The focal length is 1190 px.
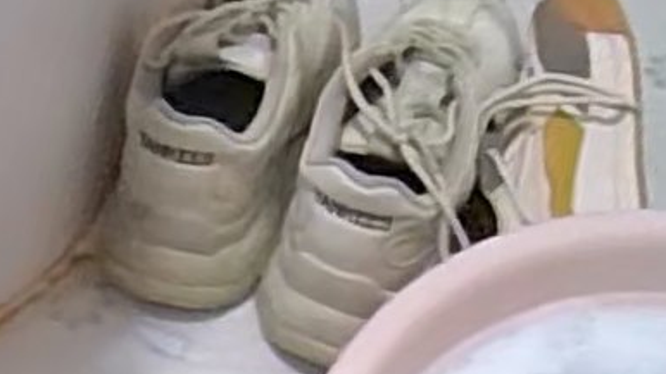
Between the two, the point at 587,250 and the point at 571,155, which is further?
the point at 571,155

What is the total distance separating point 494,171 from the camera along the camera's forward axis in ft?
2.244

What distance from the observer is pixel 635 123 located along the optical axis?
70.0 cm

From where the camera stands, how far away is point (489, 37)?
0.777 metres

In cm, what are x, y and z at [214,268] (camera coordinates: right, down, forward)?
(-6.8, 4.7, 68.2)

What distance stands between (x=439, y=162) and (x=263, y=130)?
0.099m

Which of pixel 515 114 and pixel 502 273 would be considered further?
pixel 515 114

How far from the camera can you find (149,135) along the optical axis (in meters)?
0.644

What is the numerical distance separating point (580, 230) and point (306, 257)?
0.150m

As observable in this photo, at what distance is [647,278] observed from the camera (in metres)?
0.577

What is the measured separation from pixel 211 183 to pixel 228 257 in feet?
0.187

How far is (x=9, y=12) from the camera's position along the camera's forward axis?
60.1 cm

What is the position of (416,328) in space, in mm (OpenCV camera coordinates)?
(37, 64, 544)

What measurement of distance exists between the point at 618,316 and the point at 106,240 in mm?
292

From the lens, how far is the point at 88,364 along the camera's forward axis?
0.670 meters

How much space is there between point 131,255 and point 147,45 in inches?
4.77

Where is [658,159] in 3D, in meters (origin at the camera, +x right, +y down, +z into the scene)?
(0.220, -0.019, 0.831)

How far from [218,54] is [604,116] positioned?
0.224 m

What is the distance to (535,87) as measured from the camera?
0.697 metres

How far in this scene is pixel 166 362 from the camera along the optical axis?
2.214 ft
